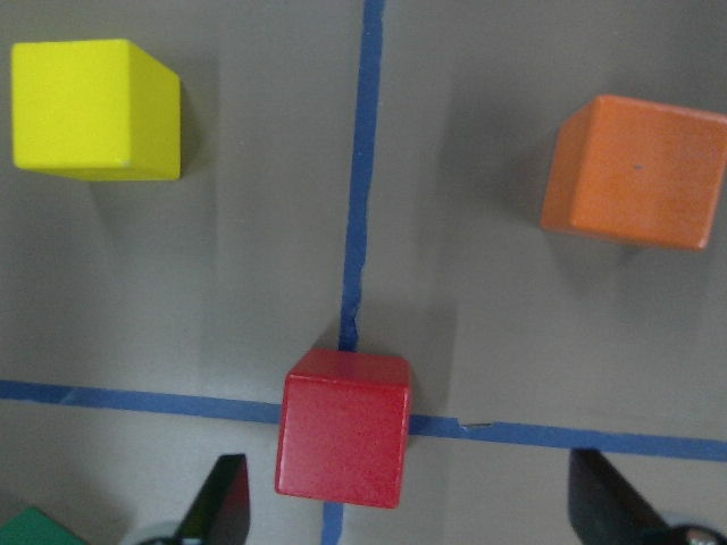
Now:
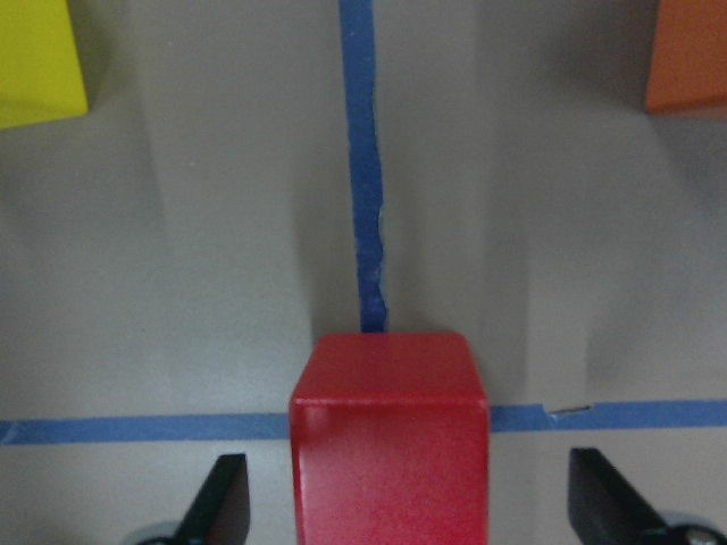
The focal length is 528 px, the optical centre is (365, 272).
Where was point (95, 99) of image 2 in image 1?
[186, 170]
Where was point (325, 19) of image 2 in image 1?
[342, 144]
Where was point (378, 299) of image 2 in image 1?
[353, 328]
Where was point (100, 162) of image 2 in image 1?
[180, 212]
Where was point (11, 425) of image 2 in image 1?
[72, 390]
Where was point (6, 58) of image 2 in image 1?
[148, 143]
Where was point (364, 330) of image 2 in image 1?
[340, 349]
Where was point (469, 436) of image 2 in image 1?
[396, 411]
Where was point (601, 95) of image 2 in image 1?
[511, 213]
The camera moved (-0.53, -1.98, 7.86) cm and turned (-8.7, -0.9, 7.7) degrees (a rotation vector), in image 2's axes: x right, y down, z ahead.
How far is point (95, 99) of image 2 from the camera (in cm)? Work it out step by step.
Same point in image 1: (186, 170)
Lens distortion: small
Without the rotation = (186, 170) rotated by (8.7, 0.9, -7.7) degrees = (171, 110)
Shift in x = 171 − 95 = 76 px
Pixels from centre = 171 − 365 = -194 px
Depth = (focal length × move right − pixels from centre × move ahead) / shift = (528 × (-0.53) − (-194) × 7.86) / 76 = (-279.84 − (-1524.84)) / 76 = 1245 / 76 = 16.4 cm
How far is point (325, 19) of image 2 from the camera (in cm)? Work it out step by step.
Same point in image 1: (342, 144)
Lens distortion: small
Without the rotation = (342, 144) rotated by (8.7, 0.9, -7.7) degrees = (326, 60)
Shift in y = 60 − 19 = 41 px
Pixels from centre = 60 − 272 = -212 px
Depth = (focal length × move down − pixels from centre × move ahead) / shift = (528 × (-1.98) − (-212) × 7.86) / 41 = (-1045.44 − (-1666.32)) / 41 = 620.88 / 41 = 15.1 cm
